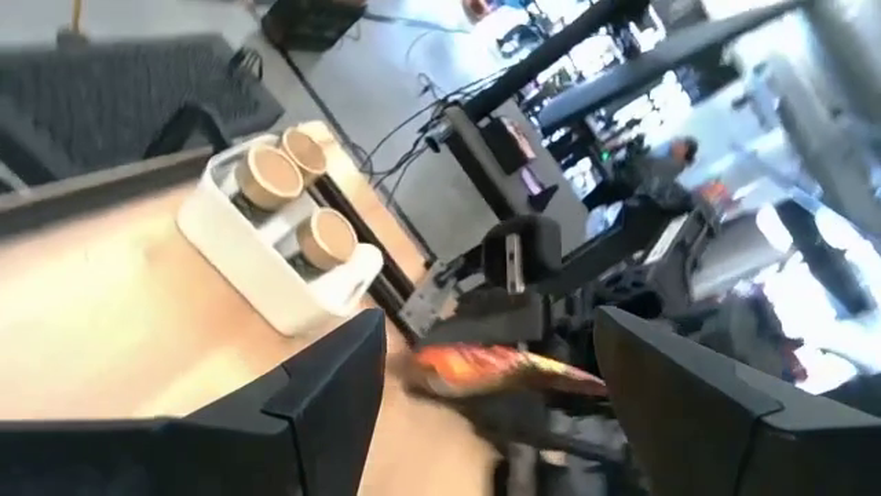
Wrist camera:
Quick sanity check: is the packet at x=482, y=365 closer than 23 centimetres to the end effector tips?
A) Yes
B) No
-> A
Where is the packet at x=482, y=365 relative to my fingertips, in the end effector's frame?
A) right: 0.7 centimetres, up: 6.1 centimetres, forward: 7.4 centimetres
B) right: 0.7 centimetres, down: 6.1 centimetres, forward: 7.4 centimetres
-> B
